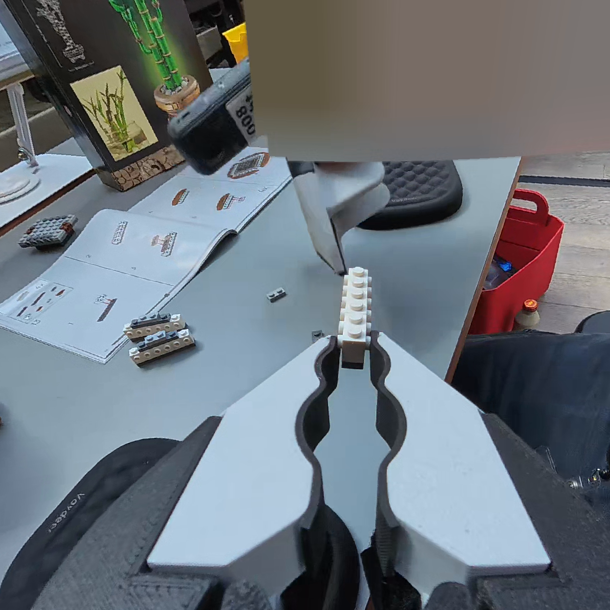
Compute the norm of the vector from the white studded lego strip located at <356, 305> to the surface at <75, 53>. A rough figure will do.

0.54 m

Report the point-to-point distance between the open instruction booklet located at <148, 268> and the surface at <527, 221>. A rough figure will do.

1.17 m

Tell me the distance from the viewpoint to the surface at <527, 221>. A rough figure will do.

1.22 m

Is the dark grey built block located at <49, 232> less than 0.2 m from the camera? Reply YES or NO.

NO

